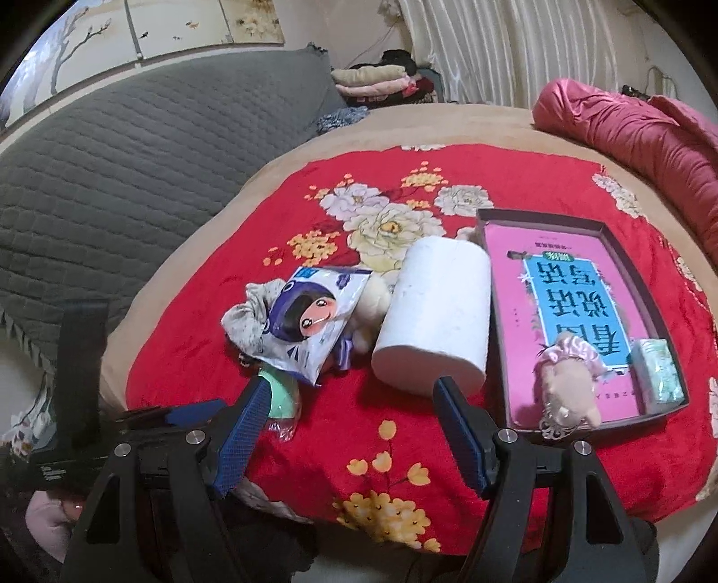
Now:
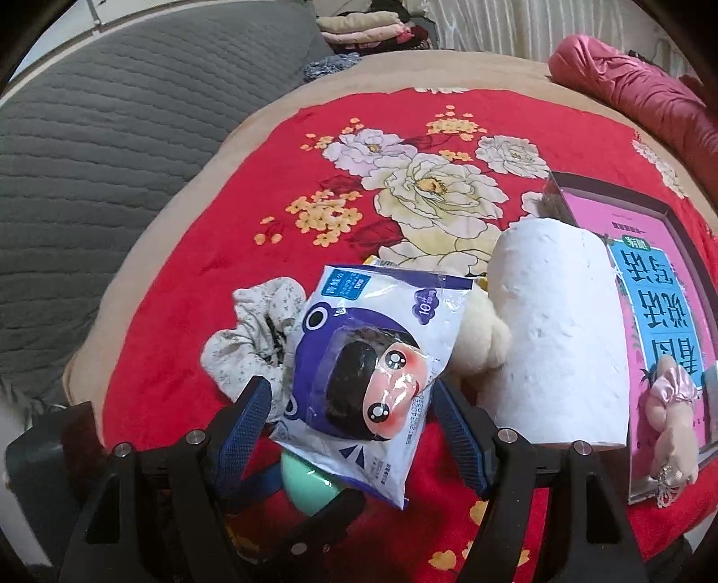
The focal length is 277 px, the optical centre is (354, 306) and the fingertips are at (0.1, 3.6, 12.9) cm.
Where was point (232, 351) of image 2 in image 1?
[241, 316]
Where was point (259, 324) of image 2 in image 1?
[259, 302]
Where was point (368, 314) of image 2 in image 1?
[314, 285]
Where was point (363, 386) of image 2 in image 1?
[302, 312]
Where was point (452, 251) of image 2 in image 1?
[391, 269]
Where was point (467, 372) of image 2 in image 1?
[368, 322]
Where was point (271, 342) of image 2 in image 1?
[265, 314]
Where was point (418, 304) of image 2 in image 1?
[339, 280]
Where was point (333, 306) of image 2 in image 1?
[297, 281]
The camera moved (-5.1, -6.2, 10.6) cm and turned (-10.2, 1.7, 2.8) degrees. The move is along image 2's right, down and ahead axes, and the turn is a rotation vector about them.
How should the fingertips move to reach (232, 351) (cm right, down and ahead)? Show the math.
In image 1: (241, 316)
Lens distortion: small
Without the rotation = (241, 316) rotated by (10.2, -1.7, -2.8) degrees = (230, 272)
Disparity in y = 272 - 351 = -79 px
Pixels from centre = 272 - 306 = -34 px
Depth = (focal length * move down - pixels from centre * move ahead) / disparity = (277 * (-6.2) - (-34) * 10.6) / (-79) = (-1717.4 - (-360.4)) / (-79) = -1357 / (-79) = 17.2 cm
Right of the camera ~ -8.2 cm
Down from the camera ~ 3.0 cm
From the fingertips = (right, down, depth) - fingertips = (-8.2, 3.0, 17.2) - (0.1, 3.6, 12.9) = (-8.3, -0.6, 4.3) cm
If I closed now, would that point be between the fingertips? no
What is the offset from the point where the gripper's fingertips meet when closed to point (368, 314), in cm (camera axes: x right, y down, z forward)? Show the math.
In image 1: (314, 285)
Lens distortion: small
Without the rotation = (314, 285) rotated by (10.2, -1.7, -2.8) degrees = (302, 236)
Disparity in y = 236 - 314 = -78 px
Pixels from centre = 236 - 306 = -70 px
Depth = (focal length * move down - pixels from centre * move ahead) / disparity = (277 * (-6.2) - (-70) * 10.6) / (-78) = (-1717.4 - (-742)) / (-78) = -975.4 / (-78) = 12.5 cm
Right of the camera = (x - centre x) * depth / focal length = (368 - 354) * 12.5 / 277 = 0.6 cm
Down from the camera = (y - centre y) * depth / focal length = (314 - 306) * 12.5 / 277 = 0.4 cm
From the fingertips = (right, down, depth) - fingertips = (0.6, 0.4, 12.5) - (0.1, 3.6, 12.9) = (0.5, -3.2, -0.4) cm
If I closed now, would that point be between the fingertips? no
